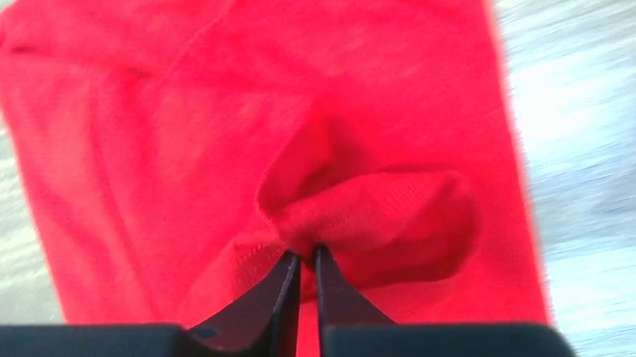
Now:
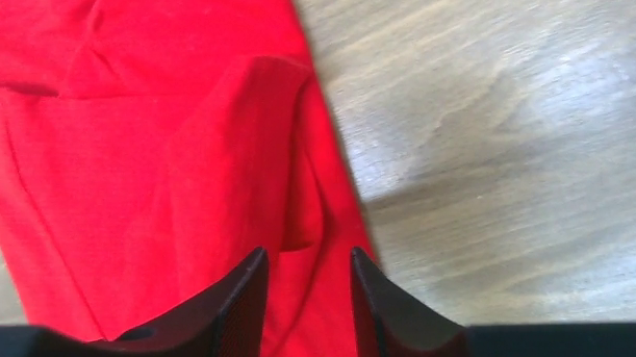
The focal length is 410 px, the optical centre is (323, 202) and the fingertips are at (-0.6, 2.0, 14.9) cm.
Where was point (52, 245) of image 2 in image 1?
[126, 255]
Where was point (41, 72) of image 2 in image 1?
[138, 48]
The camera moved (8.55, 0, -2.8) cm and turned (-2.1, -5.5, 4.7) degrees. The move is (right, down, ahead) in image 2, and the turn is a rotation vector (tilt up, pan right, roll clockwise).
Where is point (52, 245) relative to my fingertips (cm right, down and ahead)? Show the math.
Same point in image 1: (126, 255)
Lens distortion: small
Without the rotation = (126, 255) rotated by (2.1, 5.5, -4.7) degrees = (177, 252)
Shift in x = 177 - 52 = 125 px
Pixels from centre = 177 - 323 = -146 px
Depth = (focal length * move right - pixels from centre * move ahead) / shift = (410 * 8.55 - (-146) * (-2.8)) / 125 = (3505.5 - 408.8) / 125 = 3096.7 / 125 = 24.8 cm
Right of the camera: about -16.6 cm
Down from the camera: about 2.6 cm
From the fingertips = (right, down, depth) - fingertips = (-16.6, 2.6, 24.8) - (-0.6, 2.0, 14.9) = (-16.0, 0.6, 9.9) cm
Between the fingers? no
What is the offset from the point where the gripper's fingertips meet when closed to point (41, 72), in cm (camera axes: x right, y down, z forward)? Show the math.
Same point in image 1: (138, 48)
Lens distortion: small
Without the rotation = (138, 48) rotated by (2.1, 5.5, -4.7) degrees = (169, 51)
Shift in x = 169 - 41 = 128 px
Pixels from centre = 169 - 323 = -154 px
Depth = (focal length * move right - pixels from centre * move ahead) / shift = (410 * 8.55 - (-154) * (-2.8)) / 128 = (3505.5 - 431.2) / 128 = 3074.3 / 128 = 24.0 cm
Right of the camera: about -16.8 cm
Down from the camera: about -7.7 cm
From the fingertips = (right, down, depth) - fingertips = (-16.8, -7.7, 24.0) - (-0.6, 2.0, 14.9) = (-16.2, -9.7, 9.1) cm
Between the fingers? no
